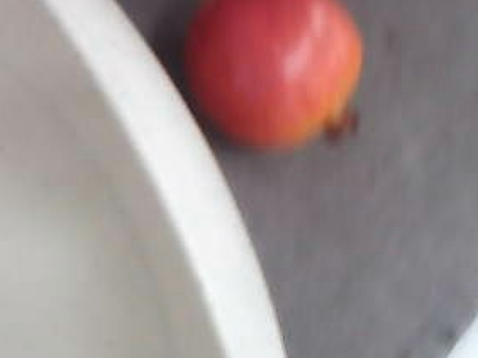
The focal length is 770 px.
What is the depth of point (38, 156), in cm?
14.1
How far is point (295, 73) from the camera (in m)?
0.332
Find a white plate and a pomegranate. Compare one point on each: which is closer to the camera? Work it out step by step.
White plate: pixel (4, 338), depth ≈ 16.8 cm
Pomegranate: pixel (272, 51), depth ≈ 32.8 cm
Depths: 16.8 < 32.8
Closer: white plate
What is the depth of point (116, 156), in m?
0.128
